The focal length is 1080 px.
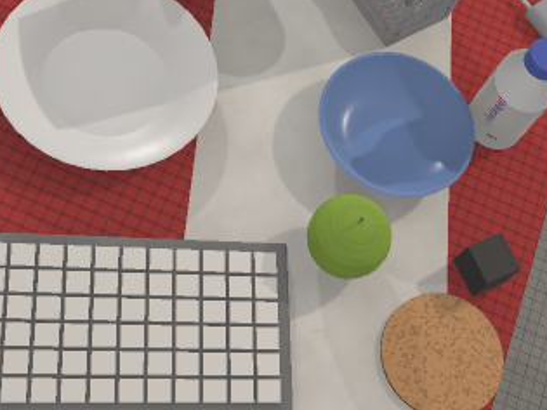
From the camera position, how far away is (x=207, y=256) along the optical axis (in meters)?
0.788

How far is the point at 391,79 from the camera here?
886mm

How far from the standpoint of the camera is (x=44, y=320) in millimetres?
750

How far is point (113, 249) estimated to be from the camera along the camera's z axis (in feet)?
2.546

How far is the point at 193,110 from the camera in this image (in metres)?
0.833

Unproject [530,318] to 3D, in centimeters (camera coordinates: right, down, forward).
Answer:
(44.9, 19.9, 186.5)

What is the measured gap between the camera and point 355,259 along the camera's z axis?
77.5cm

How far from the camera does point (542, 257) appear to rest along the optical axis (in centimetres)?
191.6

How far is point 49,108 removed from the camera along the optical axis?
2.698 feet

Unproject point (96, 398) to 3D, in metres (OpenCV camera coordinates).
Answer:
(-0.118, 0.129, 0.733)

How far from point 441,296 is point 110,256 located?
0.829 feet

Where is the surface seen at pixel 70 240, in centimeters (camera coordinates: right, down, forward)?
(-14.3, 2.5, 77.5)

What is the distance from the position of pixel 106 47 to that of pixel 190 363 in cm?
26.3

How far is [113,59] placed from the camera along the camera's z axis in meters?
0.850
